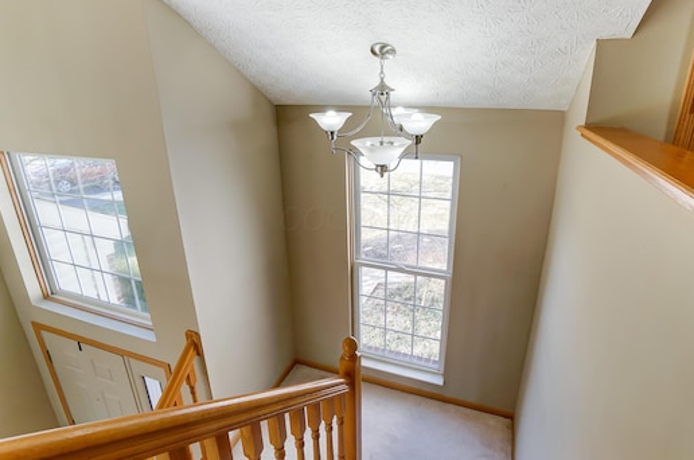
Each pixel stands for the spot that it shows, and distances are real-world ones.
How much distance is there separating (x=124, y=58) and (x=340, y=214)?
68.1 inches

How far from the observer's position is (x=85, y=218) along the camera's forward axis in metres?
2.67

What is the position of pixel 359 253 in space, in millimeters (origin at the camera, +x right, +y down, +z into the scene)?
(122, 201, 3194)

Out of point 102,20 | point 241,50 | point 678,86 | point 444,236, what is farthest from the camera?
point 444,236

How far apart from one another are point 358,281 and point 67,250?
7.37 ft

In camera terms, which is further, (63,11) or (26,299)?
(26,299)

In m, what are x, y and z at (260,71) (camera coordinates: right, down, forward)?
(-0.57, -1.05, 2.42)

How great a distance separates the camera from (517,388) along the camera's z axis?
114 inches

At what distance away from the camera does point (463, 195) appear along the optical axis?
2.60m

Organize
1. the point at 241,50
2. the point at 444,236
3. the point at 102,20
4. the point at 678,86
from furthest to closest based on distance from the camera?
1. the point at 444,236
2. the point at 241,50
3. the point at 102,20
4. the point at 678,86

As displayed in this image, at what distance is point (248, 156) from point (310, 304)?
1.50 meters

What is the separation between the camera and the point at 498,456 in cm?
272

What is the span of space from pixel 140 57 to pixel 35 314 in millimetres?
2309

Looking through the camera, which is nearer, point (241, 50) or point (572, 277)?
point (572, 277)

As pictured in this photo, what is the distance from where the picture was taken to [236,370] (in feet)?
9.26

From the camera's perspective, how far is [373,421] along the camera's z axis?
3051 mm

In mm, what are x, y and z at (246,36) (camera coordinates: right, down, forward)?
(-557, -1087, 2052)

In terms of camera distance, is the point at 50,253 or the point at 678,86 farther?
the point at 50,253

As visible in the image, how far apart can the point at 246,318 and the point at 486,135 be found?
2.22 metres

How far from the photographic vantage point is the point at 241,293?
110 inches

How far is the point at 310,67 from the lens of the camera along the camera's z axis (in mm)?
2230

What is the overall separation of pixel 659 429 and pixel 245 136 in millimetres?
2569

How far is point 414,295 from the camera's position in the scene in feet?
10.2
